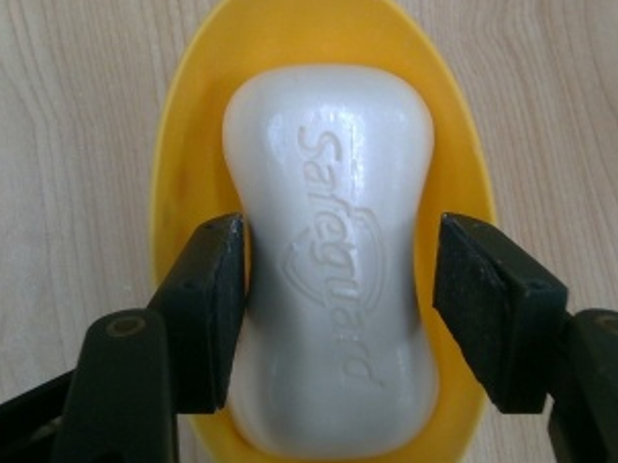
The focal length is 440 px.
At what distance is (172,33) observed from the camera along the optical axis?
0.154 metres

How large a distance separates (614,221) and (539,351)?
0.411ft

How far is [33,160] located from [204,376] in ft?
0.378

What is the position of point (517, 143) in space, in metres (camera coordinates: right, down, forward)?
(0.079, -0.033, 0.167)

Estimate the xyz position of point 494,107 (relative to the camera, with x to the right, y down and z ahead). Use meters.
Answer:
(0.070, -0.047, 0.168)

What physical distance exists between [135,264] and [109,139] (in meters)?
0.044

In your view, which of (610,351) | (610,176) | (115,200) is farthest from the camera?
(610,176)

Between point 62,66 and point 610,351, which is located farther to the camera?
point 62,66

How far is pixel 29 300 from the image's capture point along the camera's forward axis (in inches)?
5.70

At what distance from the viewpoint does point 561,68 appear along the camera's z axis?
171mm

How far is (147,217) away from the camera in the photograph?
0.487 feet

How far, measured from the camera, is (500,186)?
16.5 centimetres

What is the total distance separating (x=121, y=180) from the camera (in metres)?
0.150

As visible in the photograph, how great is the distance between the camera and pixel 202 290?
0.237 feet

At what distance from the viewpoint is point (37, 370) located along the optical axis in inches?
5.66

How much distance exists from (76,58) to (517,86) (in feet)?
0.529

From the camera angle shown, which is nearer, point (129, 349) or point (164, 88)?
point (129, 349)
